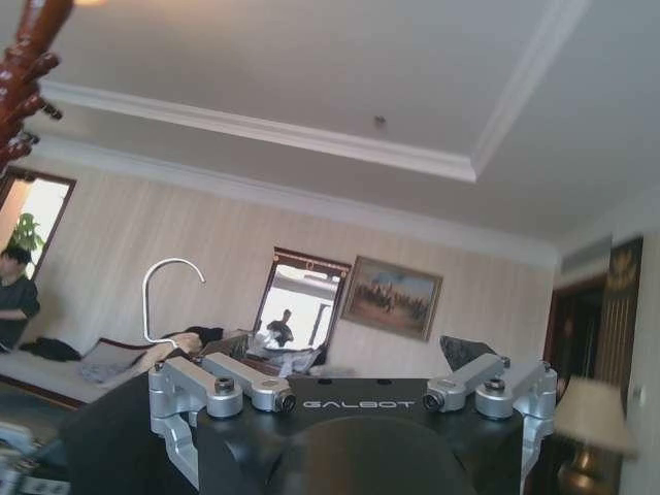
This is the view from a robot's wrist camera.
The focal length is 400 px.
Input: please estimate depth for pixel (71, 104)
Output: 3.413 meters
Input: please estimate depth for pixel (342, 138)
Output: 3.029 meters
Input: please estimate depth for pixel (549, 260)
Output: 3.670 meters
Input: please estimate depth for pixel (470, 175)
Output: 2.883 meters
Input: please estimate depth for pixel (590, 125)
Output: 2.005 meters
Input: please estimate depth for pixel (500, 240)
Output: 3.758 meters
